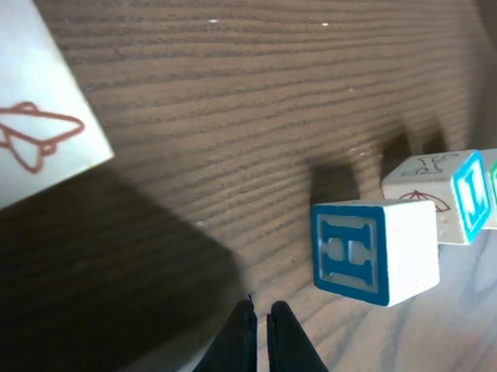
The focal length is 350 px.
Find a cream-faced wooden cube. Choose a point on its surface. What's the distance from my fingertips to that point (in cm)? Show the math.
Where the fingertips would meet: at (258, 319), depth ≈ 9.5 cm
Cream-faced wooden cube: at (441, 177), depth ≈ 13.1 cm
Forward = object depth − fingertip depth = 13.1 − 9.5 = 3.6 cm
Right of the fingertips ≈ 6.8 cm
Down from the fingertips ≈ -4.0 cm
Straight-line distance = √(forward² + right² + down²) = √(3.6² + 6.8² + (-4.0)²) = 8.7 cm
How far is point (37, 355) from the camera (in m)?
0.07
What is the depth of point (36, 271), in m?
0.07
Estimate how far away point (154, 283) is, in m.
0.09
